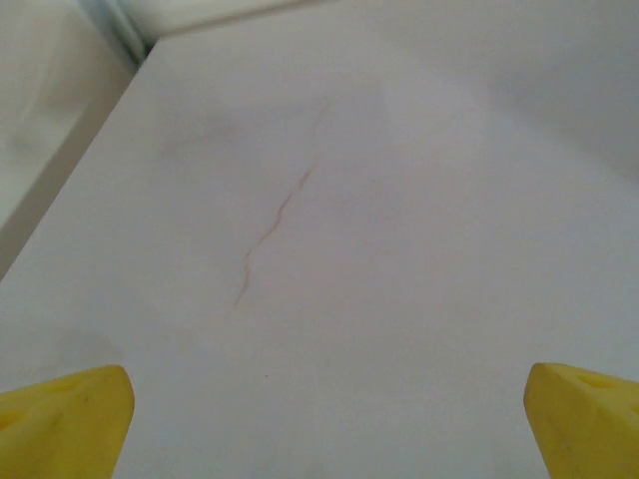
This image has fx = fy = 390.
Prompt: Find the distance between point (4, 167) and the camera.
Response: 32.9 cm.

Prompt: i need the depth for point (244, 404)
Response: 17.0 cm.

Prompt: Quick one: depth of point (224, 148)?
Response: 28.2 cm.

